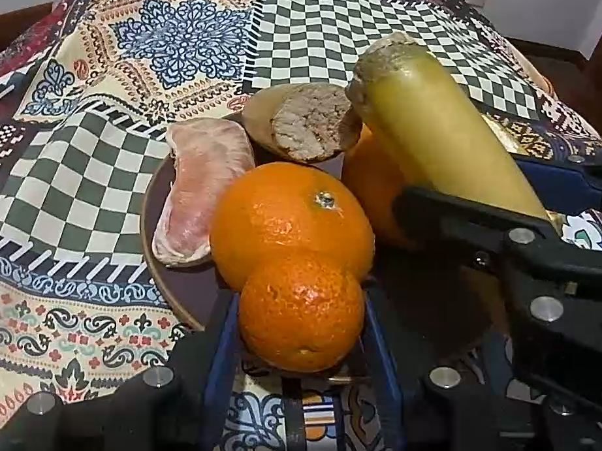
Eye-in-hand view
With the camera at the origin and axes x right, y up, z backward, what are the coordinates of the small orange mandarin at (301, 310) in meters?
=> (-0.001, -0.028, -0.101)
